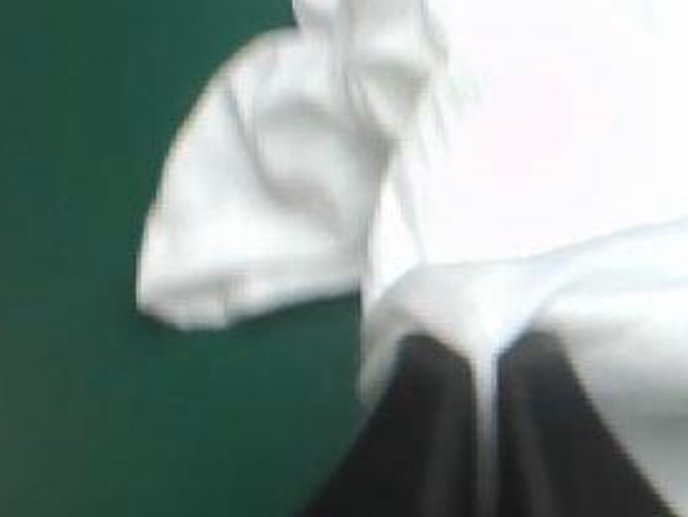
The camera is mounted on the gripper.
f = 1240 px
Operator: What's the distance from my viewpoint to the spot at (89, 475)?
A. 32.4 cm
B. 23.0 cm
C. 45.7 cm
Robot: A
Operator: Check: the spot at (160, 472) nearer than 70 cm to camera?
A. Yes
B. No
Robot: A
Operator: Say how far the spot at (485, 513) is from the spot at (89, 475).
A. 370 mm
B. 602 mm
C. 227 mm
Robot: C
